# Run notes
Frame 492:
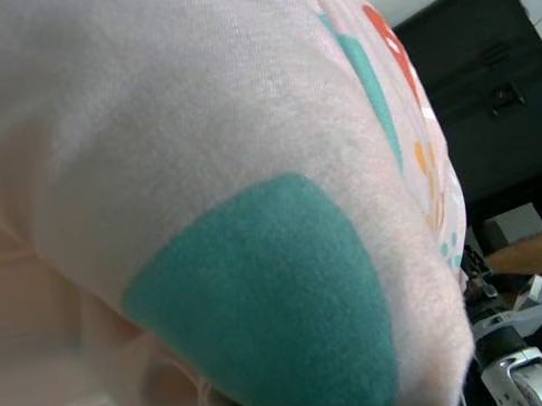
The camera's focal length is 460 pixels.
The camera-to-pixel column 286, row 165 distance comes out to 0.069m.
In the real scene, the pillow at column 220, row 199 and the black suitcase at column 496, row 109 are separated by 1.413m, point to point.
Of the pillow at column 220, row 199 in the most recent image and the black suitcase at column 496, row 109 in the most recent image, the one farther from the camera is the black suitcase.
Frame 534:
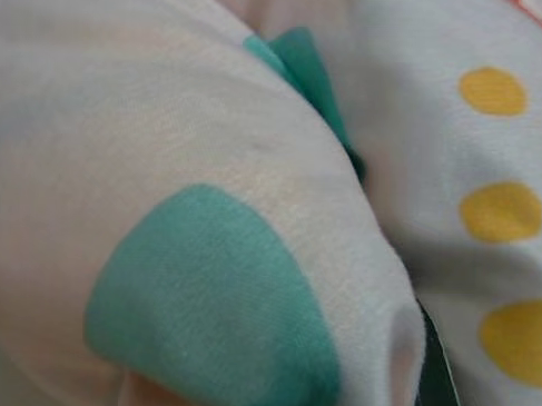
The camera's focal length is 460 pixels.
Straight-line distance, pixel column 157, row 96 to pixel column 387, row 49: 0.044m.
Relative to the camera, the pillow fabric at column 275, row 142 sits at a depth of 0.066m.
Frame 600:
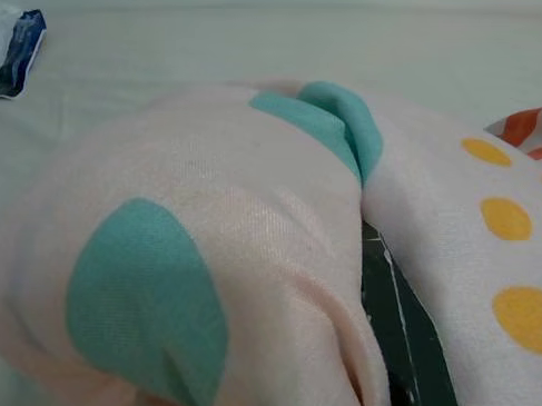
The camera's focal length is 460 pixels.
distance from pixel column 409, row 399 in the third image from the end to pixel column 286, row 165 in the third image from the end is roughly 0.041m
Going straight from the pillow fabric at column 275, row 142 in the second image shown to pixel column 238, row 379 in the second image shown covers 0.032m.
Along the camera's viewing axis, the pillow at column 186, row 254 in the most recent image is 0.066m out.
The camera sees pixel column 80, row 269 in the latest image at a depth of 0.071m.
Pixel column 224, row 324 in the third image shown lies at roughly 0.064m from the camera.
